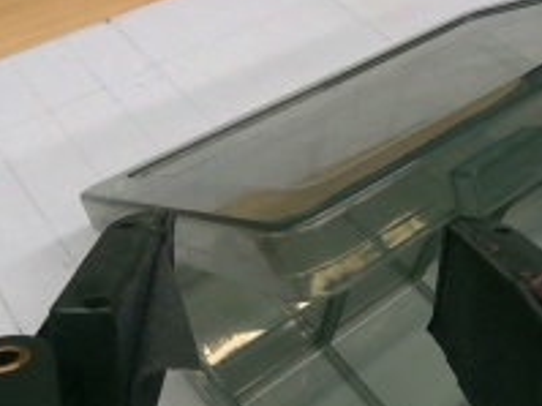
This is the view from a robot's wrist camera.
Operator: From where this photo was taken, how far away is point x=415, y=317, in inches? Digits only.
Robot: 8.9
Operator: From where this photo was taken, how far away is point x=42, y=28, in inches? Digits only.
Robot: 13.9
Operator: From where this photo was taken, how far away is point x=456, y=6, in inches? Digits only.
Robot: 14.5
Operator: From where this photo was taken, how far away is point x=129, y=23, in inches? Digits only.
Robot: 13.1
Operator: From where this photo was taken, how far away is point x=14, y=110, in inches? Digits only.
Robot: 11.1
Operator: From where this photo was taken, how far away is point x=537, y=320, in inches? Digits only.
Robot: 2.9
